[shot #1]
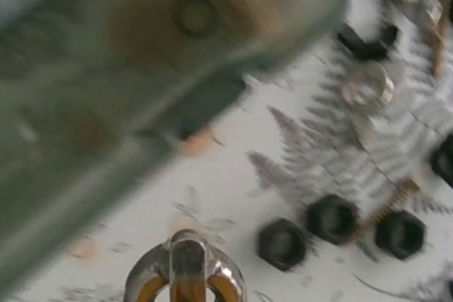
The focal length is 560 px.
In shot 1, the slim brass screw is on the right.
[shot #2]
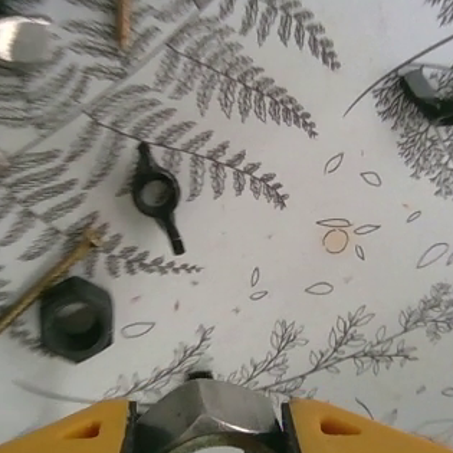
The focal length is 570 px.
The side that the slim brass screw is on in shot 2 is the left.
